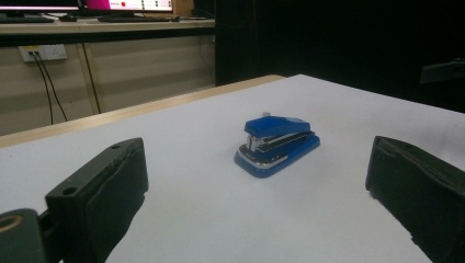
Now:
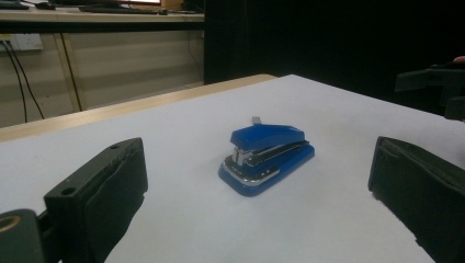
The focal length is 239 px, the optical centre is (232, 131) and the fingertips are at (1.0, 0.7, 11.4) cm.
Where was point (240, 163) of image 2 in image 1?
[253, 149]
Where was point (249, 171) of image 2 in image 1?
[261, 156]
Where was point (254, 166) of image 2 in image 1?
[266, 151]
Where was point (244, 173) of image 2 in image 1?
[256, 158]
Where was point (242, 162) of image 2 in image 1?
[255, 149]
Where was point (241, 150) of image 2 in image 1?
[254, 137]
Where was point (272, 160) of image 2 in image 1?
[281, 147]
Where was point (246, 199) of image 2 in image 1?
[258, 180]
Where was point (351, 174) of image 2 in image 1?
[354, 160]
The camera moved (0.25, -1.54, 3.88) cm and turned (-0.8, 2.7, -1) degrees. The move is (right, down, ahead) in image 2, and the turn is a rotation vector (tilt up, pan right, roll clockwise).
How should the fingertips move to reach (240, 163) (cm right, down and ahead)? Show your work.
Match in image 1: (253, 149)
Lens distortion: small
Without the rotation = (253, 149) rotated by (0.8, -2.7, 1) degrees = (241, 146)
Parallax in y = 146 - 163 = -17 px
Pixels from centre = 146 - 131 = 15 px
Depth = (focal length * move down - pixels from centre * move ahead) / parallax = (239 * (-1.54) - 15 * 3.88) / (-17) = (-368.06 - 58.2) / (-17) = -426.26 / (-17) = 25.1 cm
Right of the camera = (x - centre x) * depth / focal length = (240 - 232) * 25.1 / 239 = 0.8 cm
Down from the camera = (y - centre y) * depth / focal length = (163 - 131) * 25.1 / 239 = 3.4 cm
From the fingertips = (right, down, depth) - fingertips = (0.8, 3.4, 25.1) - (1.0, 0.7, 11.4) = (-0.2, 2.7, 13.7) cm
Between the fingers? no
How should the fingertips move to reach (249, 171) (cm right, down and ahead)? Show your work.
Match in image 1: (261, 156)
Lens distortion: small
Without the rotation = (261, 156) rotated by (0.8, -2.7, 1) degrees = (249, 153)
Parallax in y = 153 - 171 = -18 px
Pixels from centre = 153 - 131 = 22 px
Depth = (focal length * move down - pixels from centre * move ahead) / parallax = (239 * (-1.54) - 22 * 3.88) / (-18) = (-368.06 - 85.36) / (-18) = -453.42 / (-18) = 25.2 cm
Right of the camera = (x - centre x) * depth / focal length = (249 - 232) * 25.2 / 239 = 1.8 cm
Down from the camera = (y - centre y) * depth / focal length = (171 - 131) * 25.2 / 239 = 4.2 cm
From the fingertips = (right, down, depth) - fingertips = (1.8, 4.2, 25.2) - (1.0, 0.7, 11.4) = (0.8, 3.5, 13.8) cm
Between the fingers? no
